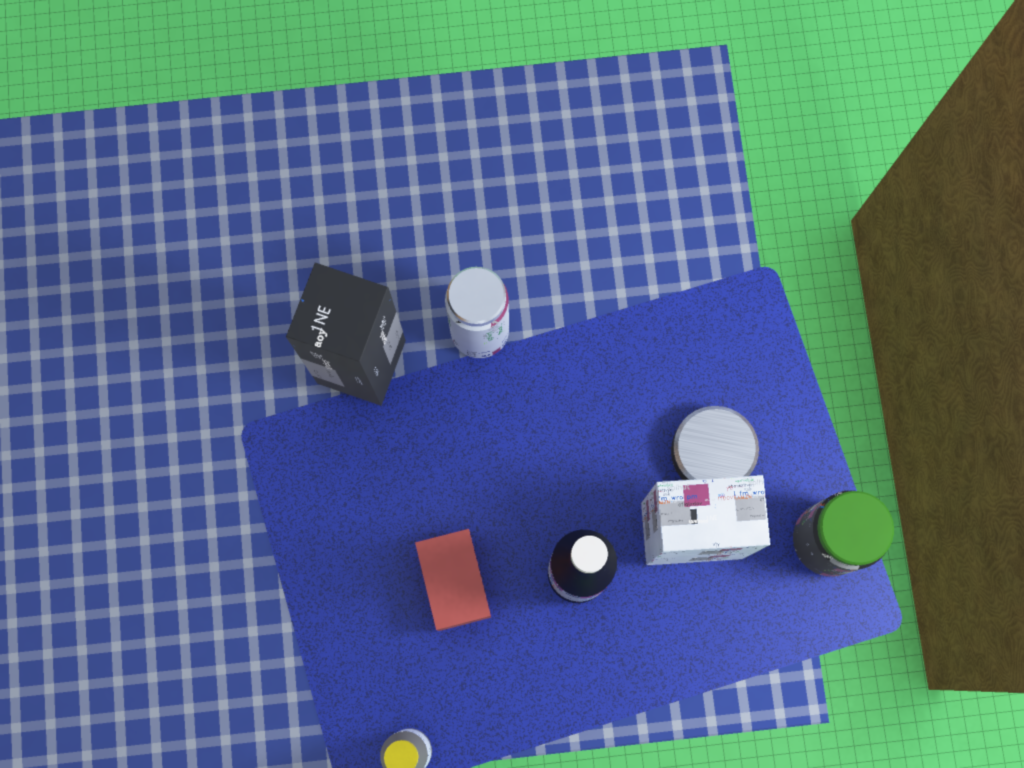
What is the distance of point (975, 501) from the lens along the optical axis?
71.40 inches

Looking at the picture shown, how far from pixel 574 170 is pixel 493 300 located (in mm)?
246

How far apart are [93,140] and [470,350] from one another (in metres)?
0.47

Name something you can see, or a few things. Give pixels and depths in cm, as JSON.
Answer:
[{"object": "bottle", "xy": [406, 750], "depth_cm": 126.6}, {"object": "jar", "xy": [843, 533], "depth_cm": 129.5}]

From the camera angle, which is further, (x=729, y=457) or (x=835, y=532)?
(x=729, y=457)

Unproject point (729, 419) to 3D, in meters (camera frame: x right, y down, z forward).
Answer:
(0.217, 0.036, 1.404)

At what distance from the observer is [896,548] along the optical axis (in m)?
2.15

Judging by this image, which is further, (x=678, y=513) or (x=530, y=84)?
(x=530, y=84)

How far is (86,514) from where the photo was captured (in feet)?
4.66

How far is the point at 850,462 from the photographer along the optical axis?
2179 mm

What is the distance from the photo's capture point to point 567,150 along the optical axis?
150.0cm

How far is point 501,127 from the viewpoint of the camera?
1.50 meters

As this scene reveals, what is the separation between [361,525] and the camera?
141.8cm

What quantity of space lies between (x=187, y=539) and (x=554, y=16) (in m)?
1.26

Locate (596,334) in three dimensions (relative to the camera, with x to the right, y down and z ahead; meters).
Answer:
(0.088, -0.051, 1.458)

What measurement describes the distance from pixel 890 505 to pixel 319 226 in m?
1.10

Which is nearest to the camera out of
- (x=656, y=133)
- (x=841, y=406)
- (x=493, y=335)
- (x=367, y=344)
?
(x=367, y=344)

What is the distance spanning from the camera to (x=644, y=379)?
57.03 inches
